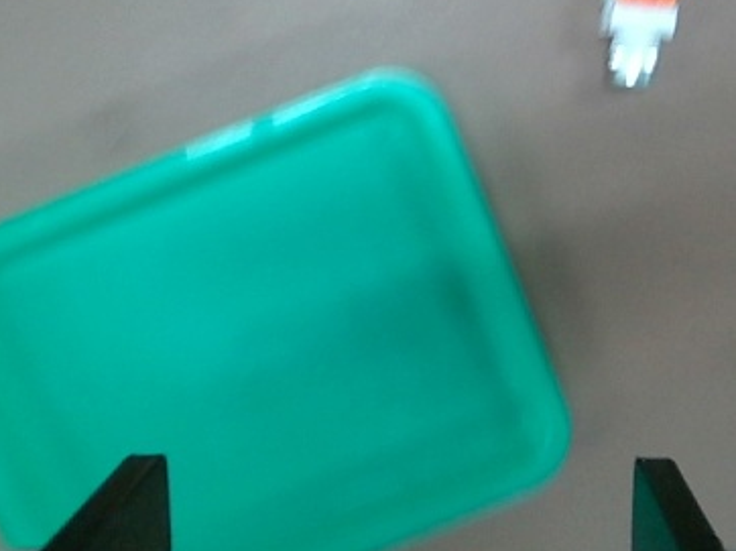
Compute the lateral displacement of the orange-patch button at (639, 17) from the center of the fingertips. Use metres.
0.116 m right
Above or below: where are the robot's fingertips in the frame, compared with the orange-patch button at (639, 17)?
below
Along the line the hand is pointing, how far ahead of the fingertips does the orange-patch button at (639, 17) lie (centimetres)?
29.8 cm
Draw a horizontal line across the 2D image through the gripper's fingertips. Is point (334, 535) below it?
yes
